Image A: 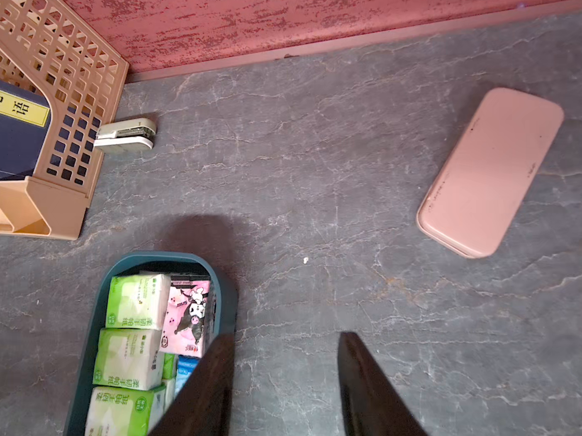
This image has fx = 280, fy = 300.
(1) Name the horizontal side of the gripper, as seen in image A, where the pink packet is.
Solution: left
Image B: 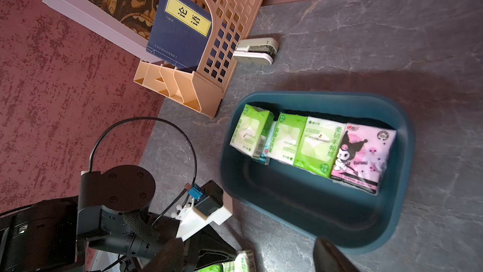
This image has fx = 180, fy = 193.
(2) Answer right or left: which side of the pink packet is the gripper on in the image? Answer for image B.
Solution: left
